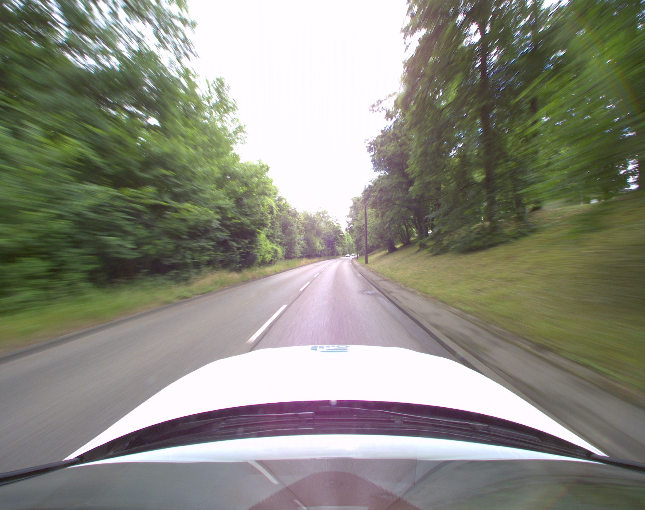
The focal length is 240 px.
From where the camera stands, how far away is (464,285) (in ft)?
24.3

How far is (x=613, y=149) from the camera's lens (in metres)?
3.29

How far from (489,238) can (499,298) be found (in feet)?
20.0

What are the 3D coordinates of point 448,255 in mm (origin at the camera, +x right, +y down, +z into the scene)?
(6274, 114, 12456)

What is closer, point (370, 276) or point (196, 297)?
point (196, 297)

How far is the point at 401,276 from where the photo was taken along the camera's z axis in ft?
40.4

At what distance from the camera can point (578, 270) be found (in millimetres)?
5434

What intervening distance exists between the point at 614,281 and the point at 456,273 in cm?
463

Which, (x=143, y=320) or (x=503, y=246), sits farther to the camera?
(x=503, y=246)

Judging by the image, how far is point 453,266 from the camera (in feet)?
33.6

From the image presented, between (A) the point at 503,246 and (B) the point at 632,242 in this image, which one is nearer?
(B) the point at 632,242

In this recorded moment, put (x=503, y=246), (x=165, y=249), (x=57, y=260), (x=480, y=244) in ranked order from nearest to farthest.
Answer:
(x=57, y=260)
(x=165, y=249)
(x=503, y=246)
(x=480, y=244)

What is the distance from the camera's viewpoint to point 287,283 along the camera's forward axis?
12731mm

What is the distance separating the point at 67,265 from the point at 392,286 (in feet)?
33.2

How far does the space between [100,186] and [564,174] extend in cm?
1048

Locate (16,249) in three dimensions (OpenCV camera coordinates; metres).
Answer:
(-6.18, -0.08, 4.80)

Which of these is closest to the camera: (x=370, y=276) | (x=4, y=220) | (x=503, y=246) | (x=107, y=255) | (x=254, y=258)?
(x=4, y=220)

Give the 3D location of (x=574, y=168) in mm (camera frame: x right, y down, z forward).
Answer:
(3895, -1328, 3805)

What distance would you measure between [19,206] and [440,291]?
33.6 ft

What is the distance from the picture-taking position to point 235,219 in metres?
13.3

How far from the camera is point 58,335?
4338mm

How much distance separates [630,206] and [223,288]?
14991 mm

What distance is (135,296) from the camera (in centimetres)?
654
